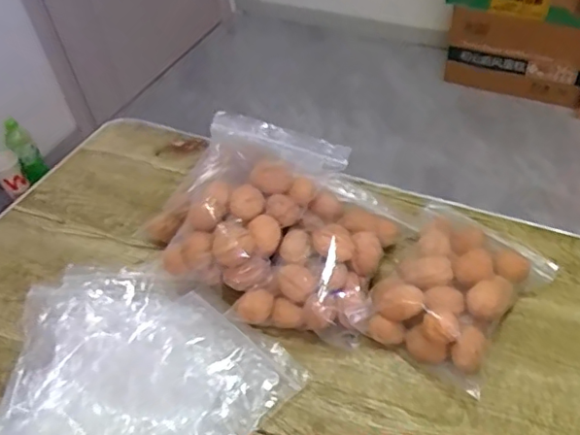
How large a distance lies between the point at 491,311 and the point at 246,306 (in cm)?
21.5

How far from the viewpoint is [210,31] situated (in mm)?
2178

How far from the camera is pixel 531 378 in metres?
0.470

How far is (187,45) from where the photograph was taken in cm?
214.6

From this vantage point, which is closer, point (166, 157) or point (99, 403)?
point (99, 403)

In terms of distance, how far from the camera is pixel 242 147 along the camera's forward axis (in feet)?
1.945

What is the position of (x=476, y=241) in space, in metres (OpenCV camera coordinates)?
(0.182, 0.023, 0.543)

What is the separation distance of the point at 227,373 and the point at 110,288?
0.143m

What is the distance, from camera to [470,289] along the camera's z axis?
1.572 feet

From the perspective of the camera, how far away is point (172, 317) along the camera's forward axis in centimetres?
52.3

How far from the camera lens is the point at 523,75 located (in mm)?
1732

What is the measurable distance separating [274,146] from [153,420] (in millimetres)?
289

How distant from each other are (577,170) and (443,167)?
1.228 ft

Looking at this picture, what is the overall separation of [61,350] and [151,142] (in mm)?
311

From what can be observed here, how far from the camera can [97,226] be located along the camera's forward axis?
64.7 centimetres

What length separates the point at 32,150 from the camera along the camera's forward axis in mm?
1554

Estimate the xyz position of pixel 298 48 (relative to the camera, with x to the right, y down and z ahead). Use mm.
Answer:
(31, -553, 1898)

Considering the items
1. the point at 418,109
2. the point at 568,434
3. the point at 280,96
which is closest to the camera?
the point at 568,434

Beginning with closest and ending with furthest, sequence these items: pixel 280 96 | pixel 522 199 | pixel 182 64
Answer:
pixel 522 199 → pixel 280 96 → pixel 182 64

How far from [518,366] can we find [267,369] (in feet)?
0.717

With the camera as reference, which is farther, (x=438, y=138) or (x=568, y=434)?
(x=438, y=138)

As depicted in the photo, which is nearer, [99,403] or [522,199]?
[99,403]

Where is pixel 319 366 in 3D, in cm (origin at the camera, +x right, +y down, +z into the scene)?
(2.6, 13.2, 49.5)
